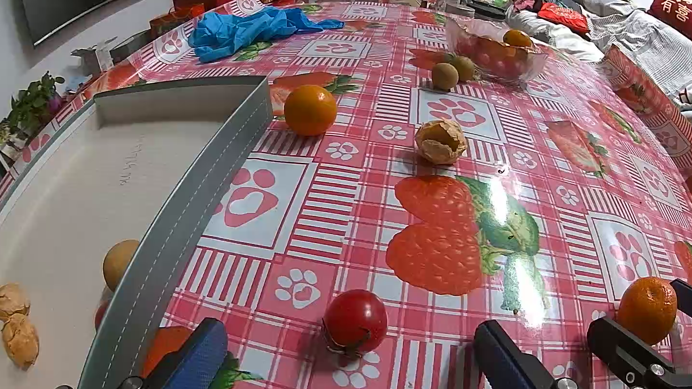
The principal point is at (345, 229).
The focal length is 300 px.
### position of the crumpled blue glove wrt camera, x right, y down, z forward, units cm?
[-12.4, -26.0, 29.4]

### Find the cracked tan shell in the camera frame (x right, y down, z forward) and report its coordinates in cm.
[5.2, -5.4, 16.0]

